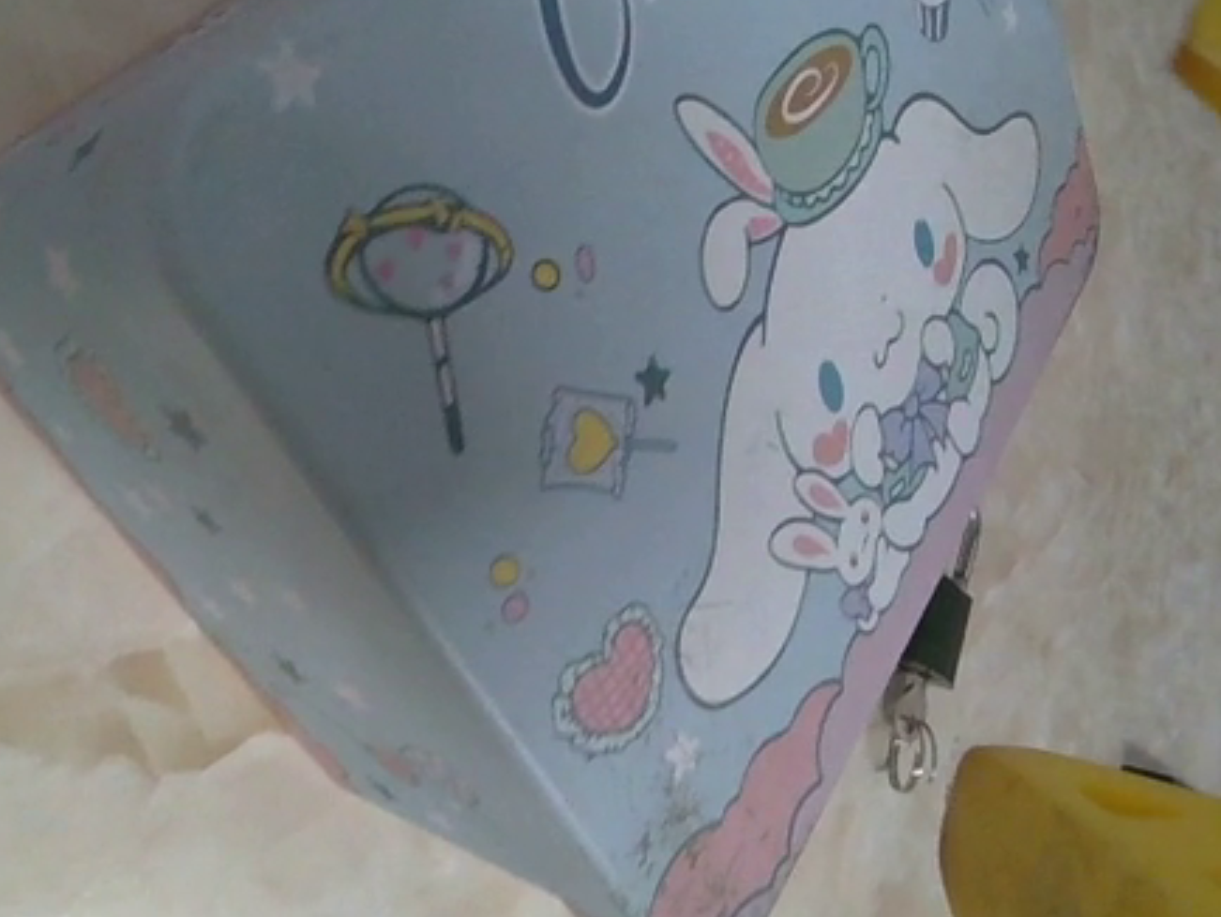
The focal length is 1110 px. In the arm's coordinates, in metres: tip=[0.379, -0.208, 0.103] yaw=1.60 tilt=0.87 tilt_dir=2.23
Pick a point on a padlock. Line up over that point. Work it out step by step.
Padlock: pixel (949, 617)
Spot straight below the gripper: (39, 635)
Error right in the picture ≈ 0.258 m
Error up in the picture ≈ -0.027 m
Picture right, in the arm's axes = (cos(yaw), sin(yaw)) = (cos(1.60), sin(1.60)) = (-0.029, 1.000)
Picture up, in the arm's axes = (-sin(yaw), cos(yaw)) = (-1.000, -0.029)
Move = error right × picture right + error up × picture up = 0.258 × (-0.029, 1.000) + (-0.027) × (-1.000, -0.029) = (0.020, 0.259) m
New position = tip + move = (0.379, -0.208) + (0.020, 0.259) = (0.399, 0.051) m
Length of the move = √(0.020² + 0.259²) = 0.260 m
Lined up before the move (within 0.02 m)? 0.260 ≥ 0.02, so no
